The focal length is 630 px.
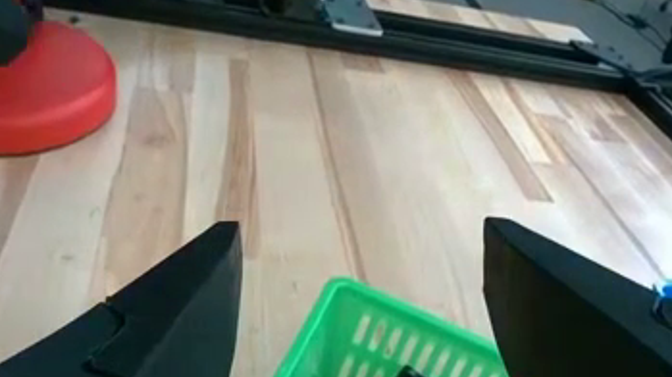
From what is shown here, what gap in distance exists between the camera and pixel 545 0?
3.589 m

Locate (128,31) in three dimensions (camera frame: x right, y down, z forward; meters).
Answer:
(-0.176, -0.133, 0.518)

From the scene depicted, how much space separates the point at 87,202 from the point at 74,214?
0.038 feet

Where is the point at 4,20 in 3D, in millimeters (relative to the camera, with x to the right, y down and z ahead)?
(-139, -71, 255)

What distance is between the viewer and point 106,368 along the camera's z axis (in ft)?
0.200

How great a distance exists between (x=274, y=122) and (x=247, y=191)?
0.087 meters

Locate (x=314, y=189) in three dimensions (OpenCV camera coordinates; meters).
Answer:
(-0.014, 0.000, 0.407)

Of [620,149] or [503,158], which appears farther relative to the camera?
[620,149]

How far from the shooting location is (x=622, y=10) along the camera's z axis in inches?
148.54

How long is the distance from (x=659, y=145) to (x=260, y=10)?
0.391 m

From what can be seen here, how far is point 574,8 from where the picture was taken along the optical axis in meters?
3.581

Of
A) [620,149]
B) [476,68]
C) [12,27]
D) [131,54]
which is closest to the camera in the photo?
[12,27]

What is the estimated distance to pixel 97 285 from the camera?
305 mm

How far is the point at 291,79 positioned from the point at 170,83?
4.03 inches

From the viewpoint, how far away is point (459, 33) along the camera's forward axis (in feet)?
2.152

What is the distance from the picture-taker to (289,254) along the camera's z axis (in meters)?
0.355

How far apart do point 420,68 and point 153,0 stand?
25.4 cm

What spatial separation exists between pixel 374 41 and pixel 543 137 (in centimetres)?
17.6

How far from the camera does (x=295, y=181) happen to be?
1.338 ft

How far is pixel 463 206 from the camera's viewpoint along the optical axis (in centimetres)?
43.2

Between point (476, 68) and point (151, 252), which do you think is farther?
point (476, 68)

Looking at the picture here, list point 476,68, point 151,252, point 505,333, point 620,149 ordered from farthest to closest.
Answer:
1. point 476,68
2. point 620,149
3. point 151,252
4. point 505,333

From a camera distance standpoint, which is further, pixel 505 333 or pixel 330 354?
pixel 330 354
